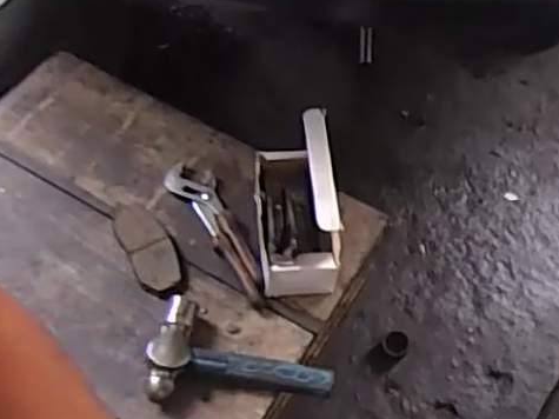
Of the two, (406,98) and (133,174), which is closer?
(133,174)

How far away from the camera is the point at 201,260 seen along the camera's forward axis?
0.965 meters

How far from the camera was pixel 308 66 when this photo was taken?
5.043 ft

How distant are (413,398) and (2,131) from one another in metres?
0.700

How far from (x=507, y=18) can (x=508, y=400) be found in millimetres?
683

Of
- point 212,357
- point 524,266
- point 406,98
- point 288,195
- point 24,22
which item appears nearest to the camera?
point 212,357

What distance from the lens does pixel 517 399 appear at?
121.0cm

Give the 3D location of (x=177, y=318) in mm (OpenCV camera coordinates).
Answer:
(-113, 120, 879)

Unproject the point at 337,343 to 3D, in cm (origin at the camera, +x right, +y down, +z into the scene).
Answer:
(9.0, 20.9, 123.9)

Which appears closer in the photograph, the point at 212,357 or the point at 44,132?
the point at 212,357

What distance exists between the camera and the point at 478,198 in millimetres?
1411

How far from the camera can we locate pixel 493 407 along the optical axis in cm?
121.0

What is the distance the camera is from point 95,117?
1063 millimetres

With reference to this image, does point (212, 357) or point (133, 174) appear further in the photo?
point (133, 174)

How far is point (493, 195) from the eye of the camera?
1417 millimetres

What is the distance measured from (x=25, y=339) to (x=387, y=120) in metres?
1.098

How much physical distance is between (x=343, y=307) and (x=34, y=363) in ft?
1.905

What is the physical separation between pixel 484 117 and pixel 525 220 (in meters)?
0.236

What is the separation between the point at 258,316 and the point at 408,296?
17.56 inches

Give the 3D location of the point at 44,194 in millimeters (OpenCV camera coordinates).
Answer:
(-290, -18, 988)

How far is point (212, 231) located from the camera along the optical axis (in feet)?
3.210

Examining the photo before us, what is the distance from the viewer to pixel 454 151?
4.827 ft

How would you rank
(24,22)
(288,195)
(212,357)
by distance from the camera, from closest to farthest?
(212,357)
(288,195)
(24,22)
